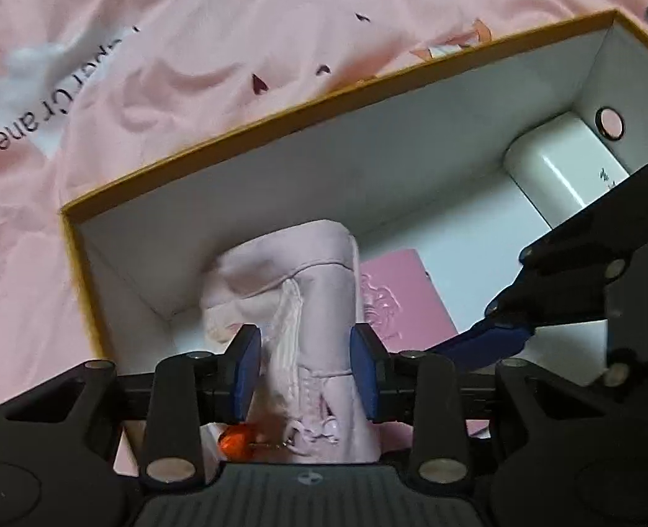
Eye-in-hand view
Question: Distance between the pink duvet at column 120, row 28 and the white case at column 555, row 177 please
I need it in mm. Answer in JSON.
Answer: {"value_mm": 359}

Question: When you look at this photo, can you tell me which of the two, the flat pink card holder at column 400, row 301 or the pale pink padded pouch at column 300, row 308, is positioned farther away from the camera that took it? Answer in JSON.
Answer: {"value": "flat pink card holder"}

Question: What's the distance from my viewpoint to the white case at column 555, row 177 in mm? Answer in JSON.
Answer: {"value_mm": 249}

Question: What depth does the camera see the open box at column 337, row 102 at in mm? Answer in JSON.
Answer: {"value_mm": 163}

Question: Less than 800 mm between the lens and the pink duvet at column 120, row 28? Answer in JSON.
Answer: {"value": true}

